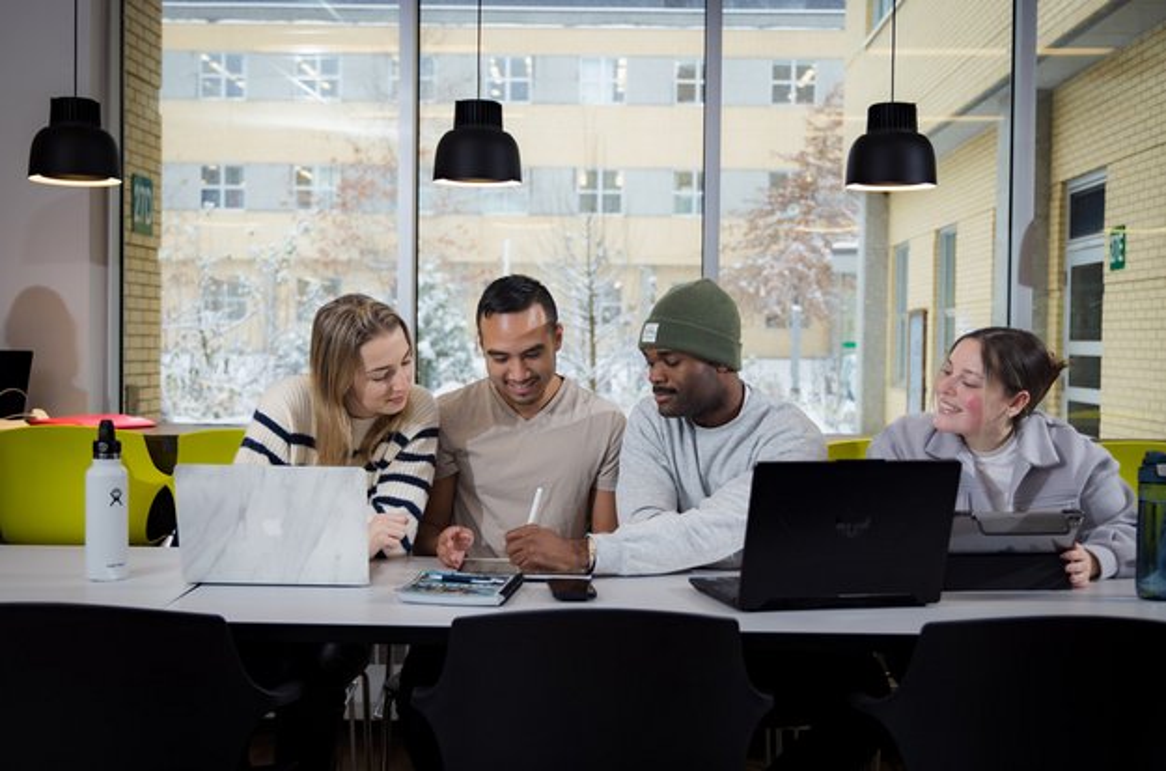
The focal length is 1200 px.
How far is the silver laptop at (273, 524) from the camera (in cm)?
239.8
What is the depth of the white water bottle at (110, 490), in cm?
247.3
